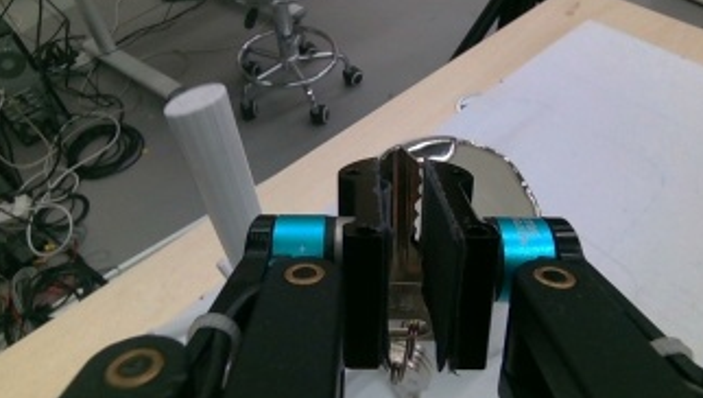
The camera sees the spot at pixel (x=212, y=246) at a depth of 44.0 centimetres.
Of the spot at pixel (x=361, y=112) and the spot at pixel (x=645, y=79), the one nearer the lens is the spot at pixel (x=645, y=79).
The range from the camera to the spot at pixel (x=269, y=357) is 5.6 centimetres.
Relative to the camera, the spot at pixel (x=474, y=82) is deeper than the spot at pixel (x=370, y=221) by 48.9 centimetres.
